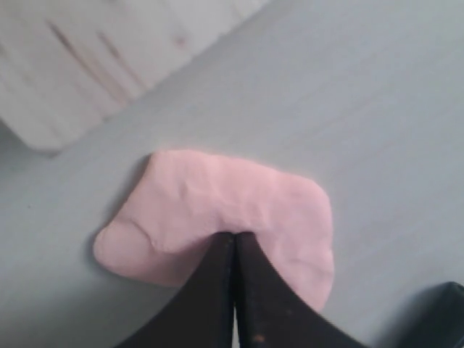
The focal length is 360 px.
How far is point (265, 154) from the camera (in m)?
0.118
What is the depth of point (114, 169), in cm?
11.7
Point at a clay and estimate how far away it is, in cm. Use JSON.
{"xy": [192, 195], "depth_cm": 11.2}
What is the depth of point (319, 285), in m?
0.130
